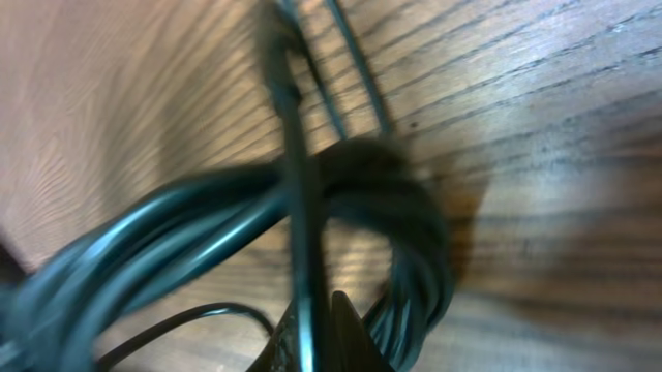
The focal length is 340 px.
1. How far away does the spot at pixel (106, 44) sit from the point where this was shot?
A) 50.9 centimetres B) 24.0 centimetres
B) 24.0 centimetres
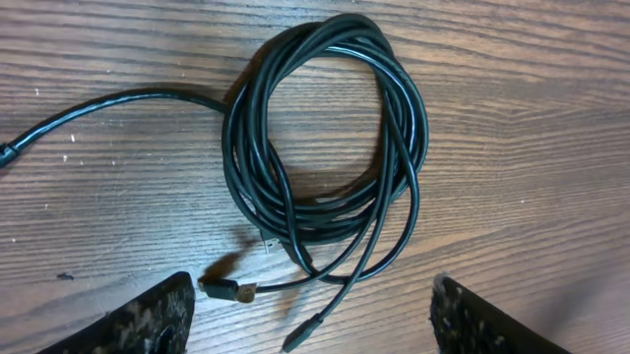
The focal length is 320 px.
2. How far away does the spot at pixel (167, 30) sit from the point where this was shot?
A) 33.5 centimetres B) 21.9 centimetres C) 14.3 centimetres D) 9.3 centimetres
C) 14.3 centimetres
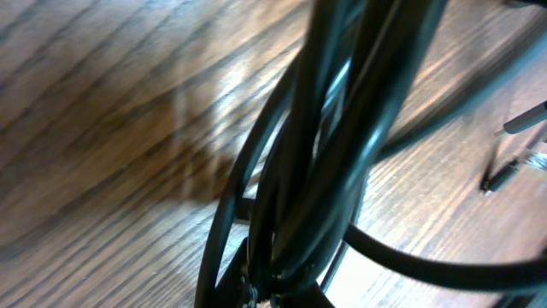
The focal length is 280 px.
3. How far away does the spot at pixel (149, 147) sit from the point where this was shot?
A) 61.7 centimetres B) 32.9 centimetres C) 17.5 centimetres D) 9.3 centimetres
D) 9.3 centimetres
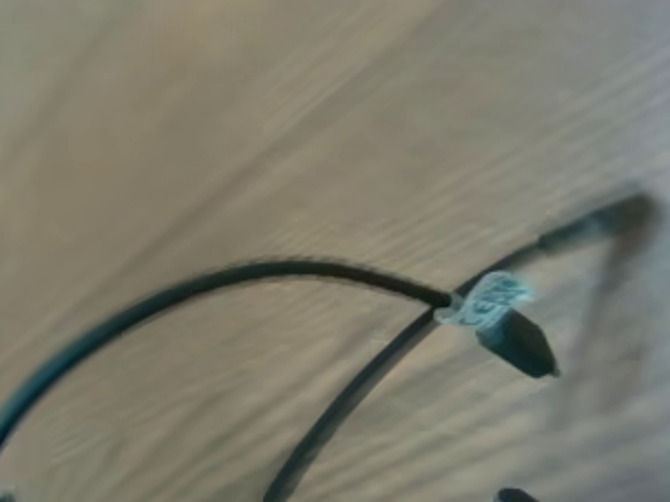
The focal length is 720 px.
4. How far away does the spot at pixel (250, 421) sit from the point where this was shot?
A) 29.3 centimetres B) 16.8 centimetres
A) 29.3 centimetres
